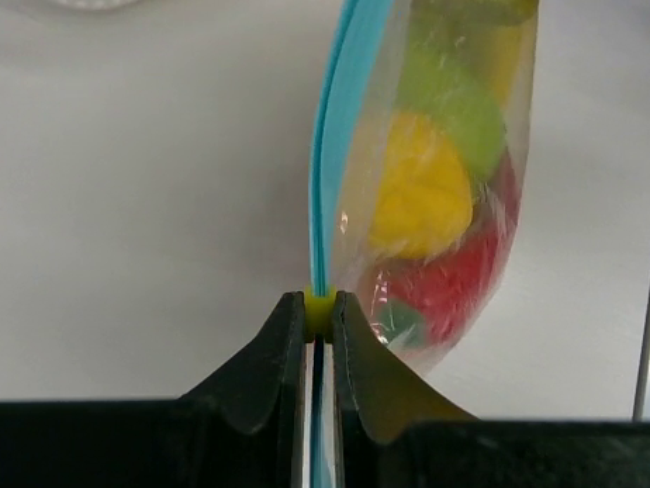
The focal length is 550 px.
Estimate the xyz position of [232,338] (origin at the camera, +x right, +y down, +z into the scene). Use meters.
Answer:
(-0.055, 0.056, 0.327)

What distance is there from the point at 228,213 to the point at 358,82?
22.3cm

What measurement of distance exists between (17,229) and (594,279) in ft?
1.232

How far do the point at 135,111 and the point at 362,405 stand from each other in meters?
0.322

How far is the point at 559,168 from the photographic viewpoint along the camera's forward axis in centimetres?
40.1

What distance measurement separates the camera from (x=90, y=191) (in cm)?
33.3

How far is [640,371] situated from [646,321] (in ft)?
0.121

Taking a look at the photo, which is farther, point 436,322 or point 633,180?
point 633,180

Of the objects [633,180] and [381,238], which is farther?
[633,180]

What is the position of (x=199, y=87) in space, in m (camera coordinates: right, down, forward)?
(-0.084, -0.104, 0.364)

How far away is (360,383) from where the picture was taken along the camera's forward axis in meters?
0.087

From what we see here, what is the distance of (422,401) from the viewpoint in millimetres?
81

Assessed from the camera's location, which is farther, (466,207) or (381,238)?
(466,207)

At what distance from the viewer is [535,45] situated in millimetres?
422

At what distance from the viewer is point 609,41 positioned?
44.2 centimetres

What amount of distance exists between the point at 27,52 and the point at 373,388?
36.2 centimetres

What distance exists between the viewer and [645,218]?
15.92 inches

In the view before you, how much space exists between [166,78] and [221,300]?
6.05 inches

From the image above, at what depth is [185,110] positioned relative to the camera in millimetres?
358

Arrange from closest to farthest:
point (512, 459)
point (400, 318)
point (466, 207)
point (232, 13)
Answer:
point (512, 459) < point (400, 318) < point (466, 207) < point (232, 13)

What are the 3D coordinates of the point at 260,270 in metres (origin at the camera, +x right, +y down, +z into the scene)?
(-0.040, 0.016, 0.340)

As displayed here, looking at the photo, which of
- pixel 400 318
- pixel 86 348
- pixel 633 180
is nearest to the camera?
pixel 400 318

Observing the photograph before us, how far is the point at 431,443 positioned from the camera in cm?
3.3
